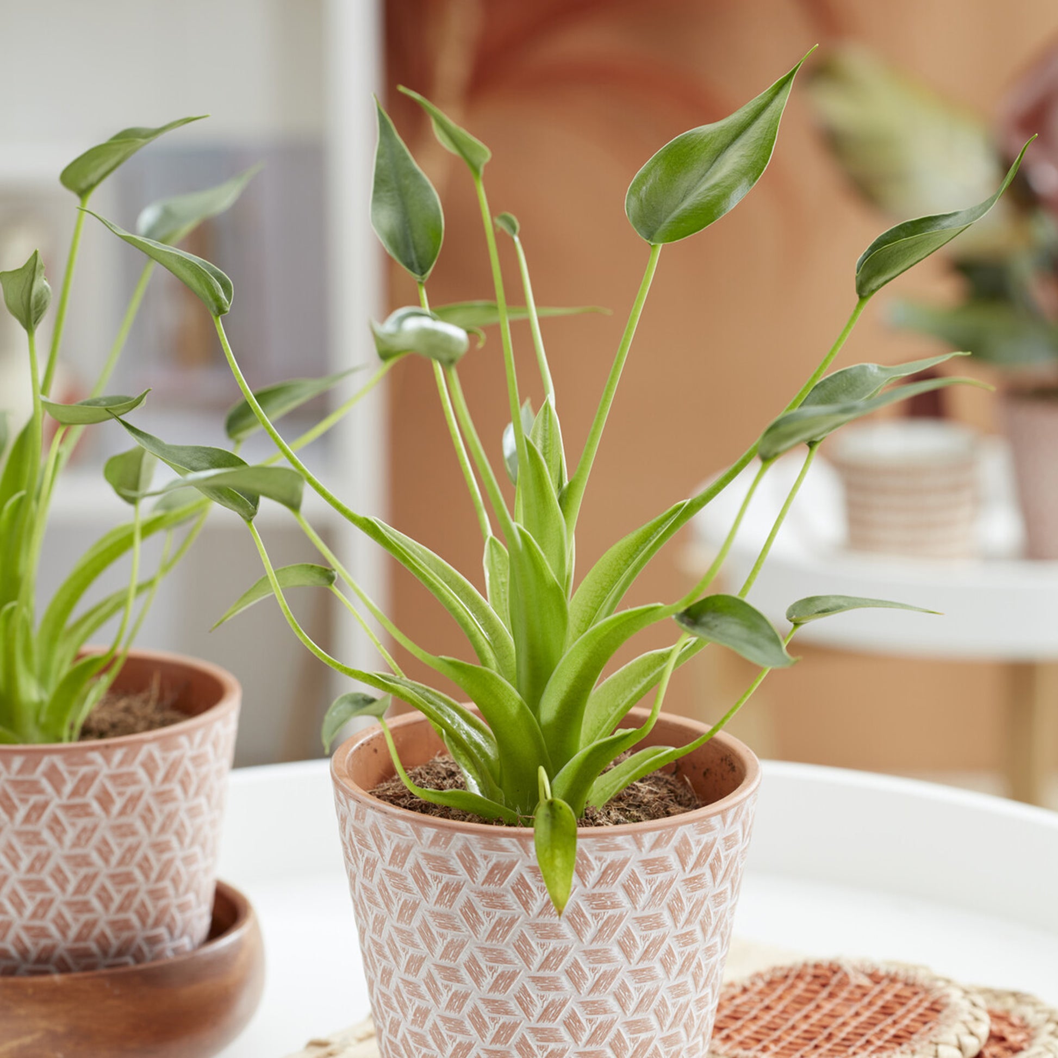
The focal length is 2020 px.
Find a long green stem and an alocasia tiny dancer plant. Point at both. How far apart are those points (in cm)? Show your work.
Long green stem: pixel (504, 324), depth ≈ 62.7 cm
Alocasia tiny dancer plant: pixel (529, 543), depth ≈ 60.6 cm
Offset in the image plane ≈ 6.8 cm
Depth offset = 62.7 − 60.6 = 2.1 cm
Distance = √(offset in the image plane² + depth offset²) = √(6.8² + 2.1²) = 7.1 cm
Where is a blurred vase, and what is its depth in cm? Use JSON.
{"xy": [910, 487], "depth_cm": 159.5}
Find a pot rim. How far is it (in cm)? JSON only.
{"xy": [527, 832], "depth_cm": 59.5}
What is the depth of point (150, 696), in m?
0.815
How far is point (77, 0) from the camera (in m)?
2.136
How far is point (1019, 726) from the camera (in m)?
2.006
